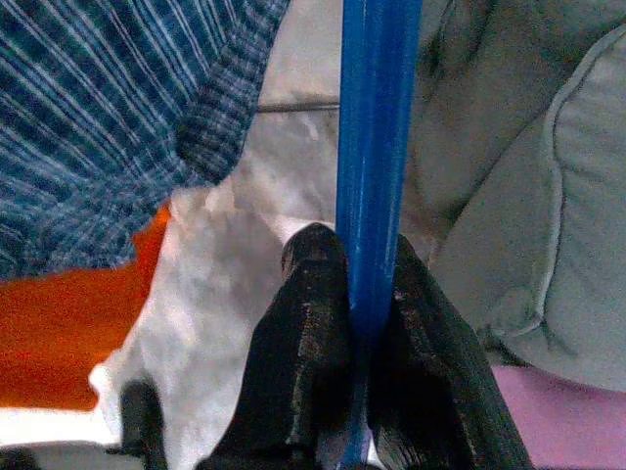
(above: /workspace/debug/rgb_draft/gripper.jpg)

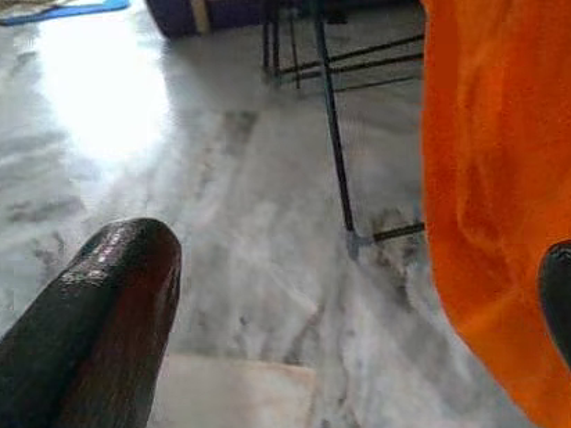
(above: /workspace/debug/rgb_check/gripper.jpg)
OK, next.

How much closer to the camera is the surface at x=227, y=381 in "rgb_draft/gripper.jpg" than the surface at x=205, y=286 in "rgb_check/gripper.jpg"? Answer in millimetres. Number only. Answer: 454
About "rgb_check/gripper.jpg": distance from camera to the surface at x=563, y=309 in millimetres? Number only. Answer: 90
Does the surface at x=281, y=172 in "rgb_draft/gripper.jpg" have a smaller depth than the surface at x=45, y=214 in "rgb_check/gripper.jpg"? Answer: Yes.
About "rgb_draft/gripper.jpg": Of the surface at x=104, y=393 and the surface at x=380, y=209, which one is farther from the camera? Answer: surface at x=104, y=393
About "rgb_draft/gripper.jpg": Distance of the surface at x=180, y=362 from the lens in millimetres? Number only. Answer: 693
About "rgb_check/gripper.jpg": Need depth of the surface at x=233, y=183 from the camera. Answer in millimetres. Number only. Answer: 1378
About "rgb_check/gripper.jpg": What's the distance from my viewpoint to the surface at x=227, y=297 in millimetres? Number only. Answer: 1101
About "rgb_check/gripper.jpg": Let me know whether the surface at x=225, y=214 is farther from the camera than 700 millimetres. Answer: Yes.
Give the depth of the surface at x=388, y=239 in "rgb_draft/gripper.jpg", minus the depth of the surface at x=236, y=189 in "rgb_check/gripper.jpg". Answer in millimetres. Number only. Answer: -1296
